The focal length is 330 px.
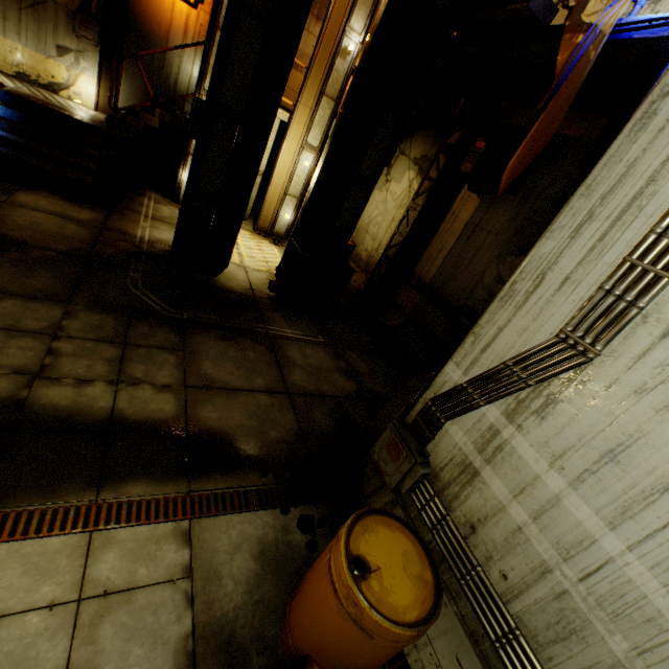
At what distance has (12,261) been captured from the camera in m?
4.92

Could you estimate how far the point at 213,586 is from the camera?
2.78 meters

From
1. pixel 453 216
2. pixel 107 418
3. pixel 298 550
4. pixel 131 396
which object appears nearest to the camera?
pixel 298 550

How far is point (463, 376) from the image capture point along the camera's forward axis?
3.38 metres

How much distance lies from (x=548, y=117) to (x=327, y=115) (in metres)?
7.54

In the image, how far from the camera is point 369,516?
2576mm

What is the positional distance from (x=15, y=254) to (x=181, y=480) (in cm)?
459

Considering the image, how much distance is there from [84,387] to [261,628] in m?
3.04

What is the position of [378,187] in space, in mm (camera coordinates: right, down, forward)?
(1494, -4939, 11250)

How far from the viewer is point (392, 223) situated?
33.9 ft

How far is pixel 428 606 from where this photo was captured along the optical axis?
2.21m

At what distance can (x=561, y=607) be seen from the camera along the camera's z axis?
240 cm

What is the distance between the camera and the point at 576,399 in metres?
2.52

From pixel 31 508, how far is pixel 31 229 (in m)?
5.30

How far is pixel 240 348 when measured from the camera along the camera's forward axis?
561cm

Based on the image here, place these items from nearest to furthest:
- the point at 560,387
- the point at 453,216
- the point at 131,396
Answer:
the point at 560,387 → the point at 131,396 → the point at 453,216

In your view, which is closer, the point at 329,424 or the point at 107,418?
the point at 107,418

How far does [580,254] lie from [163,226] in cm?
868

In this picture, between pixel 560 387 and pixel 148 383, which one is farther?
pixel 148 383

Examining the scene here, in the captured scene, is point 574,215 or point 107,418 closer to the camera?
point 574,215

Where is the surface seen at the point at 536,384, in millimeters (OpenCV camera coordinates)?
(1678, 412, 2775)

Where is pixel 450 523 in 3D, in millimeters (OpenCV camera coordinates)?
(1108, 1810, 3209)

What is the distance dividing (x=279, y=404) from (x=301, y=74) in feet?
39.1
